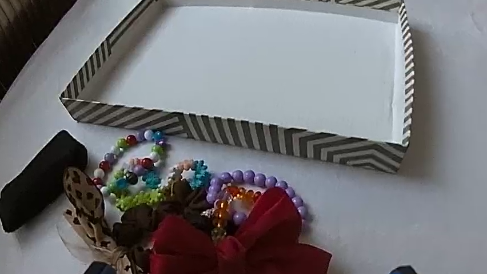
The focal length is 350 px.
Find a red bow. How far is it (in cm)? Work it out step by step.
Location: (284, 270)
Edge pixels: (149, 268), (318, 248)
Size in the image = sqrt((318 - 149)**2 + (268 - 248)**2) = 170 px
Actual size ~ 10.3 cm
Depth = focal length * actual size / size in the image = 350 * 10.3 / 170 = 21.2 cm
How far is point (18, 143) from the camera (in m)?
0.344
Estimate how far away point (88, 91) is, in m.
0.355
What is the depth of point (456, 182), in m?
0.249
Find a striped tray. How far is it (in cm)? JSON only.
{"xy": [291, 141], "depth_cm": 26.5}
